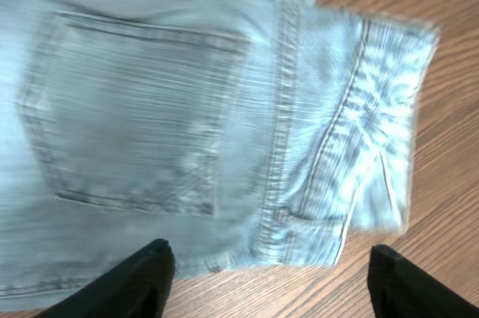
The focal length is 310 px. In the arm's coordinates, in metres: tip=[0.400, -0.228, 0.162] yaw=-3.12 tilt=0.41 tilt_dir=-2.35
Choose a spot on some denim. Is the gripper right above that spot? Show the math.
Denim: pixel (195, 123)
Spot straight below the gripper: (209, 150)
Offset right in the picture ≈ -0.011 m
Offset up in the picture ≈ 0.022 m
Picture right, in the arm's axes = (cos(yaw), sin(yaw)) = (cos(-3.12), sin(-3.12)) = (-1.000, -0.022)
Picture up, in the arm's axes = (-sin(yaw), cos(yaw)) = (0.022, -1.000)
Move = offset right * picture right + offset up * picture up = -0.011 * (-1.000, -0.022) + 0.022 * (0.022, -1.000) = (0.011, -0.022) m
Goal = tip + move = (0.400, -0.228) + (0.011, -0.022) = (0.411, -0.250) m
Length of the move = sqrt(0.011^2 + (-0.022)^2) = 0.025 m
Lined up (within 0.02 m)? 0.025 >= 0.02, so no
